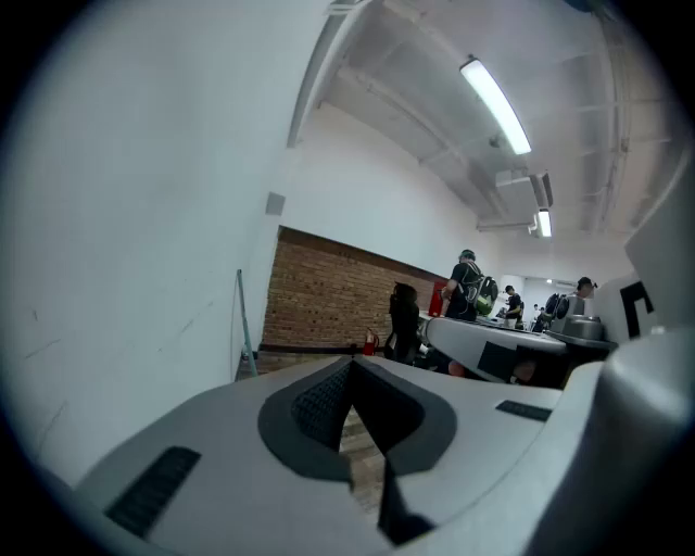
Input: Measured from the camera, is the surface at <396, 333> farther than the surface at <311, 327>? True or false?
Output: False.
Input: Measured from the camera, is the surface at <267, 362> farther than the surface at <415, 186>? True or false?
Output: False.
Input: Measured from the camera, is the surface at <260, 260> farther than the surface at <382, 337>? True or false?
Output: False.
Input: How far into the scene is the surface at <447, 277>, counting from the camera in feet?
Output: About 9.0 ft.
Input: How far are the surface at <415, 186> and the surface at <447, 277> from each other in feet?
Output: About 5.6 ft.
